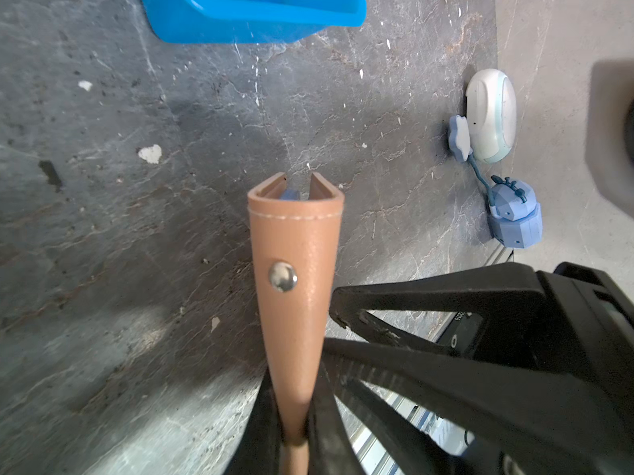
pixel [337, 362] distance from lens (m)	0.102
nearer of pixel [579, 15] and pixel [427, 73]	pixel [427, 73]
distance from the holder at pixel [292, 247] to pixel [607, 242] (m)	0.644
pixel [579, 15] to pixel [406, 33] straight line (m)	0.401
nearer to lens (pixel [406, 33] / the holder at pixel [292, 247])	holder at pixel [292, 247]
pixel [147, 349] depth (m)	0.099
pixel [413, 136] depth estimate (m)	0.251
